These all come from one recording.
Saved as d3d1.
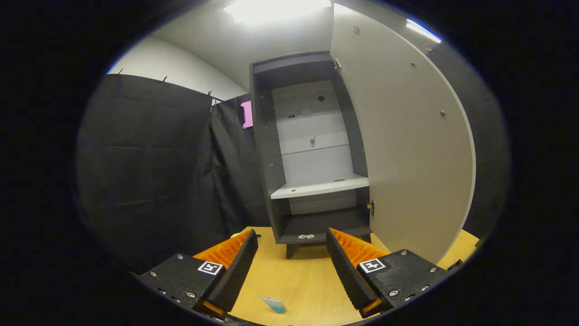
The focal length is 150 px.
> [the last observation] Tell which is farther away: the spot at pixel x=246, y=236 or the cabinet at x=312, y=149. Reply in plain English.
I'd go with the cabinet at x=312, y=149.
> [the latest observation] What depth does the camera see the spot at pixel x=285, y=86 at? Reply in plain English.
71.7 centimetres from the camera.
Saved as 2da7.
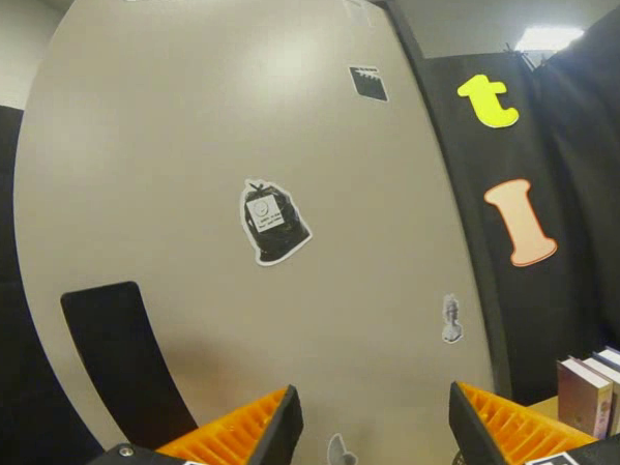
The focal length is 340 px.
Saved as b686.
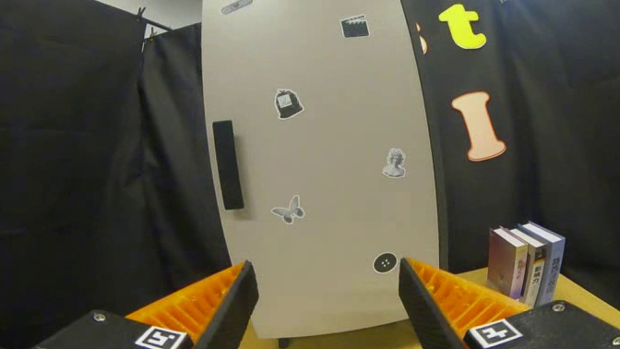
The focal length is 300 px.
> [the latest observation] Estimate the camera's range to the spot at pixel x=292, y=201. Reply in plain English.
The depth is 36.2 centimetres.
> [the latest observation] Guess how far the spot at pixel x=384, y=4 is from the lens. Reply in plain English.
It's 33.7 centimetres away.
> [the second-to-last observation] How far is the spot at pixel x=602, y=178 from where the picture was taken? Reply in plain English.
It's about 68.4 centimetres away.
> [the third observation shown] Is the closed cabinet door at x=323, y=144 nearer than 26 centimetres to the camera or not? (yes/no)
no
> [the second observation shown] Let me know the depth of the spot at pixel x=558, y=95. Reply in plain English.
About 80.0 centimetres from the camera.
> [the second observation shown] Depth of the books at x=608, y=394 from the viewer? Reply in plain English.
27.3 centimetres.
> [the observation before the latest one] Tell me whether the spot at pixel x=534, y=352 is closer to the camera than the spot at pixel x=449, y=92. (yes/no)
yes
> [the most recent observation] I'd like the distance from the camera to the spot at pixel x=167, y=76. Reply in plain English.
It's roughly 126.0 centimetres from the lens.
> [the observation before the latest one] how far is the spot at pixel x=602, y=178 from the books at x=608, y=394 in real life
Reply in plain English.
About 73.9 centimetres.
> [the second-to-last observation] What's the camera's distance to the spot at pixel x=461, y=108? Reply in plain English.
Somewhere near 96.4 centimetres.
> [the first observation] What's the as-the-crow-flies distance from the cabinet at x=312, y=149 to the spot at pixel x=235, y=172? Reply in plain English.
Around 63.6 centimetres, point to point.
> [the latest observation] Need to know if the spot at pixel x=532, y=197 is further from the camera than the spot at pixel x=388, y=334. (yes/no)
yes
